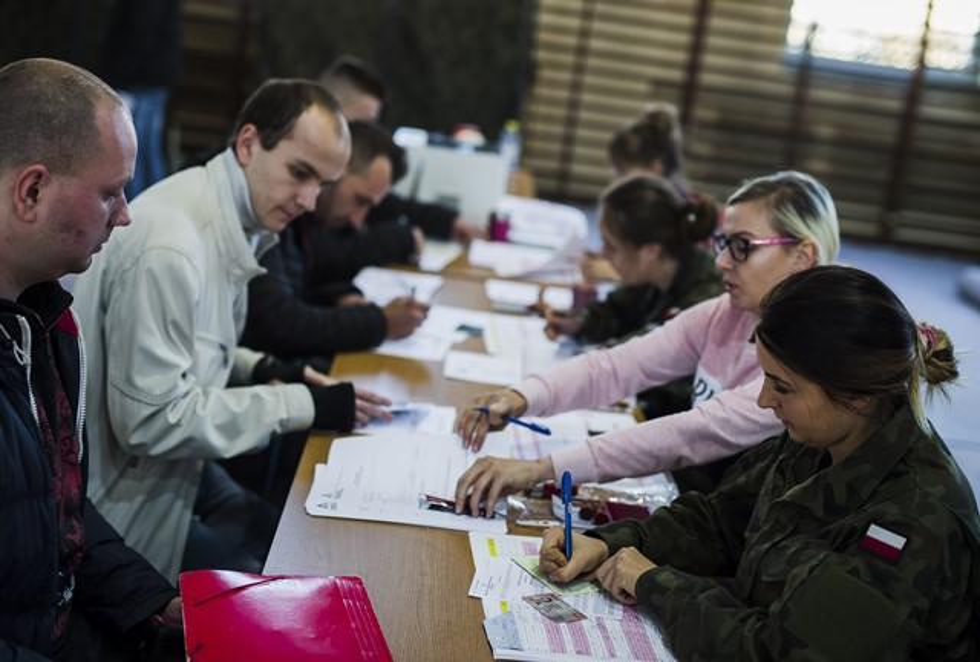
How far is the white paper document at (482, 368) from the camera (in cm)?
311.9
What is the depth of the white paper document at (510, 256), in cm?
473.8
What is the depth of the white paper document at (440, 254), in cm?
471.1
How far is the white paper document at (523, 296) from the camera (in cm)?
410.2
